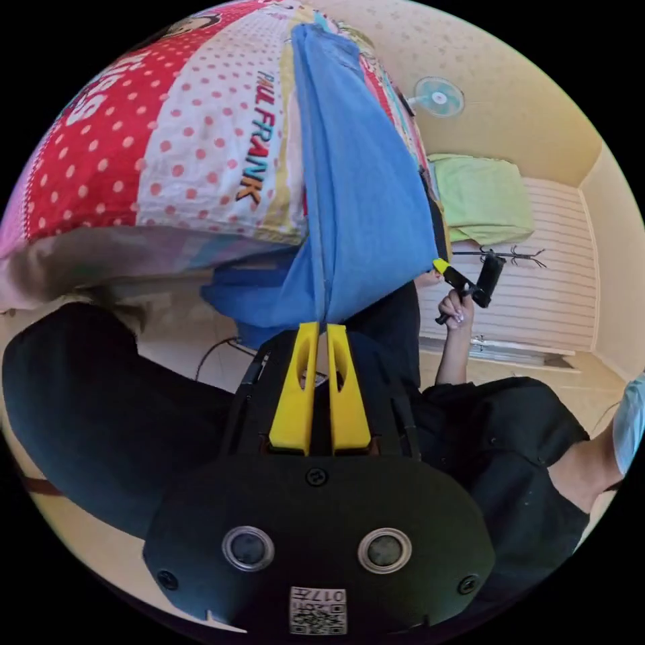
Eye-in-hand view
Along the viewing direction, how far away is the point at [403, 314]?
A) 0.492 meters
B) 0.129 meters
C) 0.066 meters
D) 0.252 meters
=> A)
What's the range from the camera to the point at [284, 437]?
A) 0.181 meters
B) 0.127 meters
C) 0.062 meters
D) 0.088 meters
=> C)
So is the point at [277, 359] further from the camera than 0.06 meters, would you say?
A) No
B) Yes
=> B)
Estimate the camera's range to the point at [444, 177].
A) 6.000 meters
B) 1.552 meters
C) 0.789 meters
D) 3.052 meters
=> B)
the depth at the point at [175, 307]?
A) 0.130 meters
B) 0.597 meters
C) 0.278 meters
=> B)
